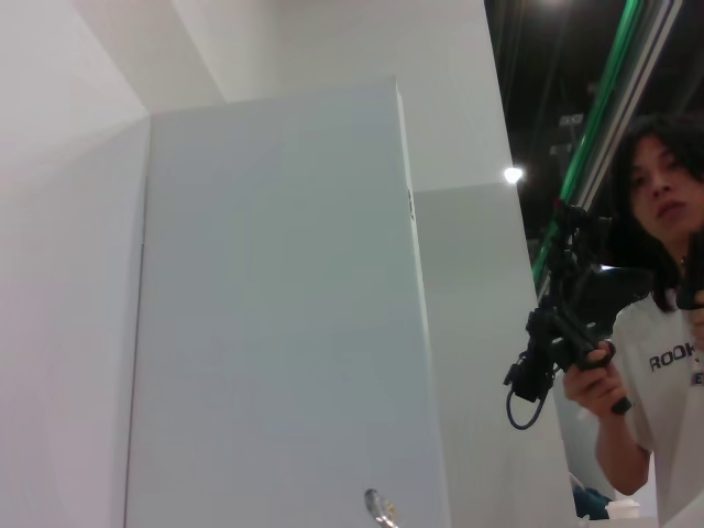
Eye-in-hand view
Prompt: I'd like the distance from the camera to the spot at pixel (x=97, y=34). Tell me briefly.
Response: It's roughly 0.93 metres from the lens.

Prompt: Looking at this photo, what's the depth of the spot at pixel (x=53, y=395)? Tell me briefly.
Response: 0.71 metres or so.

Prompt: how far is the spot at pixel (x=414, y=64) from the spot at pixel (x=501, y=67) in real life
Tell me briefly.
Response: Roughly 2.47 metres in a straight line.

Prompt: Could you tell me how far apart the spot at pixel (x=182, y=460) and the spot at pixel (x=602, y=233) really are? Tell me briefly.
Response: About 0.95 metres, straight-line.

Prompt: Give me the range from the camera to the spot at pixel (x=501, y=67). Tell me briefly.
Response: That's 4.53 metres.

